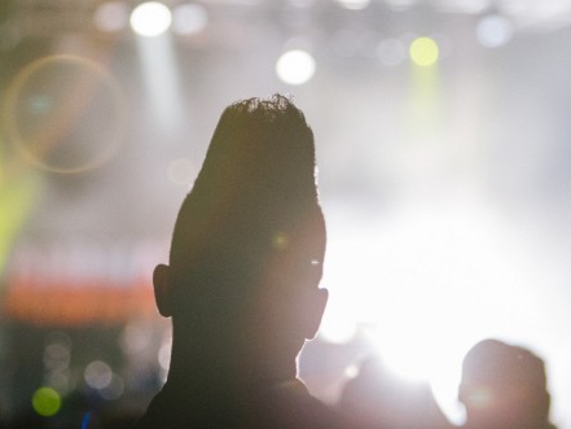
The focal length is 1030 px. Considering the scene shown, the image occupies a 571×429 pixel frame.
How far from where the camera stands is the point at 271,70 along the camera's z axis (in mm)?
16749

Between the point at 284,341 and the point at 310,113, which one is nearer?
the point at 284,341

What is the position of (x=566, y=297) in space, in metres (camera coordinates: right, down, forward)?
(4.25, 1.26, 15.86)

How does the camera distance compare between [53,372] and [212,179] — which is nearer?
[212,179]

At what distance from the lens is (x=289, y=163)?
132 centimetres

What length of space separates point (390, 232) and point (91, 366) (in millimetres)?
5398

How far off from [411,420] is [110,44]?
14821 millimetres

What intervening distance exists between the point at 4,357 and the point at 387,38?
25.5 feet

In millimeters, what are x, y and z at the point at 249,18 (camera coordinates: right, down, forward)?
(-552, -2953, 15538)

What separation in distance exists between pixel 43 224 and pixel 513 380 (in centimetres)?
1568

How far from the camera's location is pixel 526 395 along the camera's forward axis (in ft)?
7.91

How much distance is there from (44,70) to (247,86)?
330 centimetres

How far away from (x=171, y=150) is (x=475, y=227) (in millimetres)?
5162

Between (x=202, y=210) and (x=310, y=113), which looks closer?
(x=202, y=210)

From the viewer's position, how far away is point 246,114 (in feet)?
4.38

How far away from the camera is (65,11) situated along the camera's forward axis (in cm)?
1547

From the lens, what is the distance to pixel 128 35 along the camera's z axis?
1640 centimetres

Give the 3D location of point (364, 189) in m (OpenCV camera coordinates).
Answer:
(1.31, -0.41, 17.28)

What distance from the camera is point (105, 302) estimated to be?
1737 cm

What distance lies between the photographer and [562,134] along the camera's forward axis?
15814 mm

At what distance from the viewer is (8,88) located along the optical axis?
641 inches
